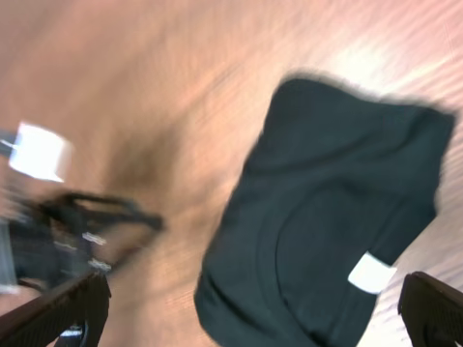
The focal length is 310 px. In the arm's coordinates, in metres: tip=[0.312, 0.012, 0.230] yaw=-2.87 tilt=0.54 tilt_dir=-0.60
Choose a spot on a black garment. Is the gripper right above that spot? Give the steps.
Black garment: pixel (331, 202)
Spot straight below the gripper: (337, 205)
Error right in the image ~ -0.006 m
Error up in the image ~ 0.003 m
Image right, in the arm's axes = (cos(yaw), sin(yaw)) = (cos(-2.87), sin(-2.87)) = (-0.963, -0.268)
Image up, in the arm's axes = (-sin(yaw), cos(yaw)) = (0.268, -0.963)
Move = error right * image right + error up * image up = -0.006 * (-0.963, -0.268) + 0.003 * (0.268, -0.963) = (0.007, -0.001) m
New position = tip + move = (0.312, 0.012) + (0.007, -0.001) = (0.319, 0.011) m
Distance to move = sqrt(0.007**2 + (-0.001)**2) = 0.007 m
Lined up (within 0.02 m)? 0.007 < 0.02, so yes
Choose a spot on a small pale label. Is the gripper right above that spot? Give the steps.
Small pale label: pixel (371, 274)
Spot straight below the gripper: (337, 205)
Error right in the image ~ 0.031 m
Error up in the image ~ -0.061 m
Image right, in the arm's axes = (cos(yaw), sin(yaw)) = (cos(-2.87), sin(-2.87)) = (-0.963, -0.268)
Image up, in the arm's axes = (-sin(yaw), cos(yaw)) = (0.268, -0.963)
Move = error right * image right + error up * image up = 0.031 * (-0.963, -0.268) + (-0.061) * (0.268, -0.963) = (-0.046, 0.050) m
New position = tip + move = (0.312, 0.012) + (-0.046, 0.050) = (0.266, 0.062) m
Distance to move = sqrt((-0.046)**2 + 0.050**2) = 0.068 m
Lined up (within 0.02 m)? 0.068 >= 0.02, so no
